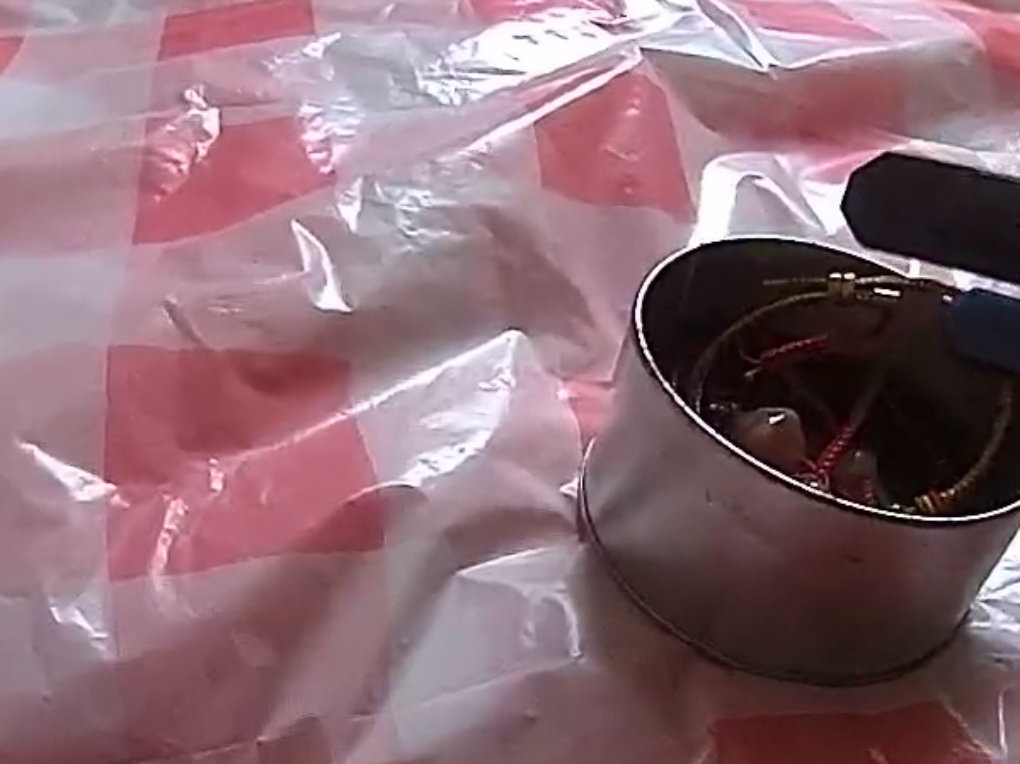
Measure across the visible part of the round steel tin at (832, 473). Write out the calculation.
Actual size ≈ 8.6 cm
Edges: (610, 405), (1017, 530)
Size in pixels = √((1017 - 610)² + (530 - 405)²) = 426 px
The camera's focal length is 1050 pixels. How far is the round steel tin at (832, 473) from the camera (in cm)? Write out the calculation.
Distance = focal length × actual size / size in pixels = 1050 × 8.6 / 426 = 21.2 cm
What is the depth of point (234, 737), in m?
0.186
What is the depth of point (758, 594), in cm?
20.5
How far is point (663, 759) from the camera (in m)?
0.191
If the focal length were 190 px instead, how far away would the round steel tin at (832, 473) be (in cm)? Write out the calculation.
Distance = focal length × actual size / size in pixels = 190 × 8.6 / 426 = 3.8 cm
